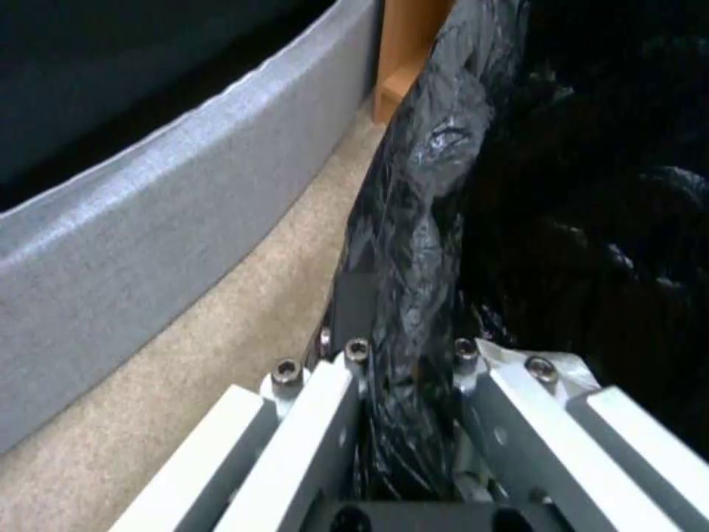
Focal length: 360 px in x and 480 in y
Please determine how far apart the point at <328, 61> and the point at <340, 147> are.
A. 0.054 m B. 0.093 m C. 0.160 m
C
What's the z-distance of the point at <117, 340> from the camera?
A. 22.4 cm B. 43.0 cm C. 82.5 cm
B
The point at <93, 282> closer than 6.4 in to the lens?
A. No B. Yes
A
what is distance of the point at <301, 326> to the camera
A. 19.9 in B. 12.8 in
A
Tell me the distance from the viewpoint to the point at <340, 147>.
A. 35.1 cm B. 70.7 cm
B
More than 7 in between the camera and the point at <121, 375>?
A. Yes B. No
A
